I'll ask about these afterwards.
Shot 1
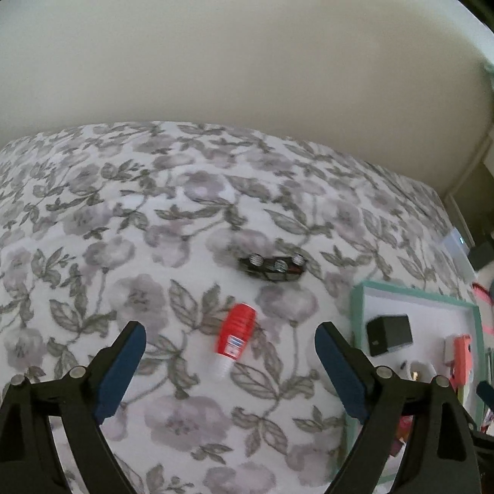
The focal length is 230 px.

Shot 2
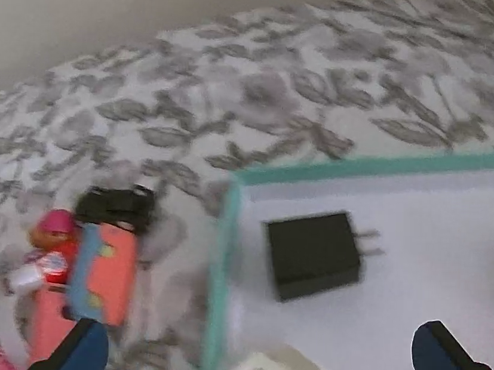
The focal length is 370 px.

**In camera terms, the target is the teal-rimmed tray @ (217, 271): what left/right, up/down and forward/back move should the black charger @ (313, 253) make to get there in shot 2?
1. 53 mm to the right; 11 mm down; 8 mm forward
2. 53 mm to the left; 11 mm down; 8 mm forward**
2. 53 mm to the left; 11 mm down; 8 mm forward

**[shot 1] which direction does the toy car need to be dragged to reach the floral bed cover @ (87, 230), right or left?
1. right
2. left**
2. left

